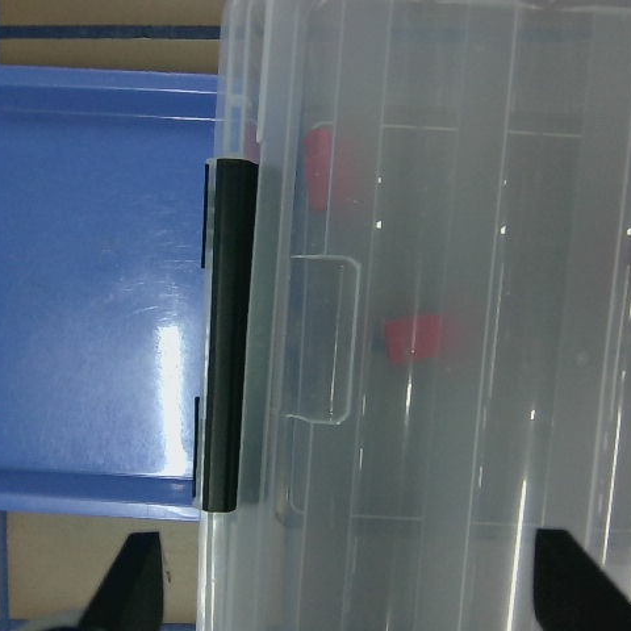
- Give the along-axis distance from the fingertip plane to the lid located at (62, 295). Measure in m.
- 0.323 meters
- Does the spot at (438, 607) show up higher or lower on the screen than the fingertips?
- lower
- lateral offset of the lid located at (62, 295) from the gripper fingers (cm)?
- 20.3 centimeters left
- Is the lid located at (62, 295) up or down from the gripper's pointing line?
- up
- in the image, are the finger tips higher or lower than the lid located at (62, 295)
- lower
